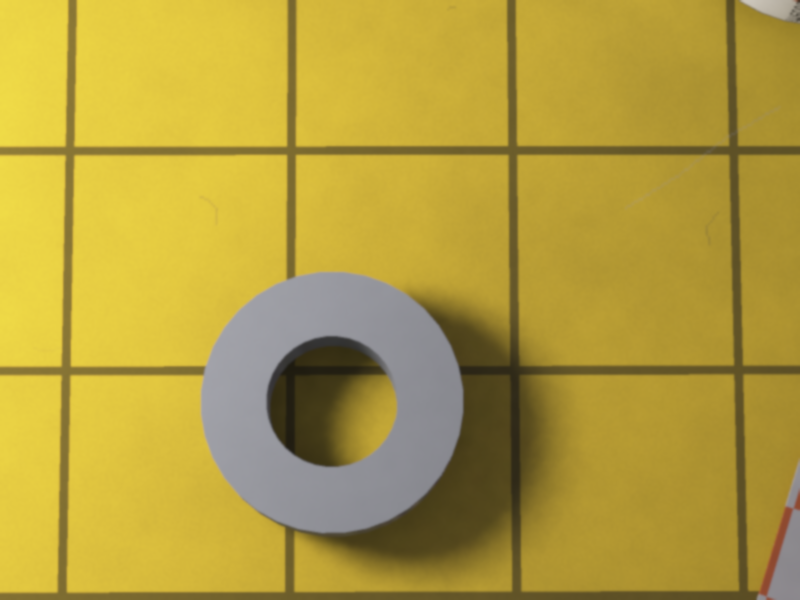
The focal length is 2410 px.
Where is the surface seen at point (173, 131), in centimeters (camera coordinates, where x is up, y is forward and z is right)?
(4.3, 61.3, -5.8)

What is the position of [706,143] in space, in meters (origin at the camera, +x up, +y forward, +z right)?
(0.040, 0.614, 0.078)

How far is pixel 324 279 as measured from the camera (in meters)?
0.59

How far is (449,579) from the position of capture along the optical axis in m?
0.60

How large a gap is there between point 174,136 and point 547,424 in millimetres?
120

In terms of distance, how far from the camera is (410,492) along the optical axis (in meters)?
0.58

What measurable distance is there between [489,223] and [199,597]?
119 mm

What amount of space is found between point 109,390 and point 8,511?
0.04 metres

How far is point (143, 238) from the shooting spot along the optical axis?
0.61 m

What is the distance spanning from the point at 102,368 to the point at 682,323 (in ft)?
0.48

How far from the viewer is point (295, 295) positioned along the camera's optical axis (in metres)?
0.59

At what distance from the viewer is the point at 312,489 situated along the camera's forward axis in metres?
0.58

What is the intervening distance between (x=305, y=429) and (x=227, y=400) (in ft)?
0.09

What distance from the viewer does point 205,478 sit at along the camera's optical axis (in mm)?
600

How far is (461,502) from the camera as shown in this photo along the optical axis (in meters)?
0.60

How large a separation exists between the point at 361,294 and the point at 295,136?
0.05 metres

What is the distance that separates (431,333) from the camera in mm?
587

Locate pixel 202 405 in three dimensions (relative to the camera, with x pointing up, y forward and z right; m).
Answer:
(-0.026, 0.584, -0.048)
